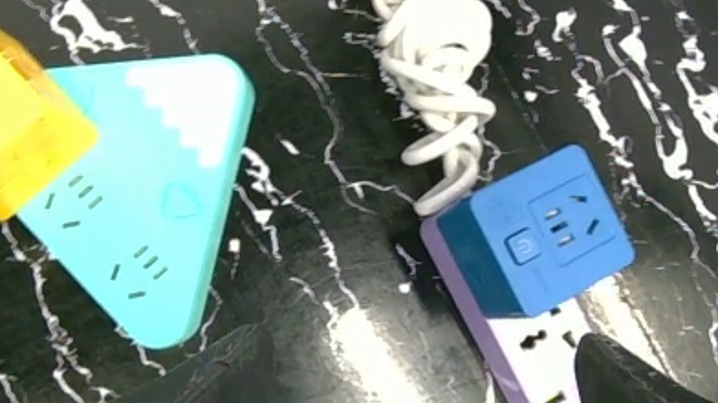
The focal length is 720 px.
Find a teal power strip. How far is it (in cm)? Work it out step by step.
Location: (132, 218)
Edges: (103, 309), (158, 58)
Size in pixels = sqrt((158 - 103)**2 + (309 - 58)**2) = 257 px
Physical size ~ 11.4 cm
Distance = focal length * physical size / size in pixels = 720 * 11.4 / 257 = 31.9 cm
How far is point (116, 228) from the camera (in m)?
0.313
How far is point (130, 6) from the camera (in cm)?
36.3
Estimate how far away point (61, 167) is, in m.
0.304
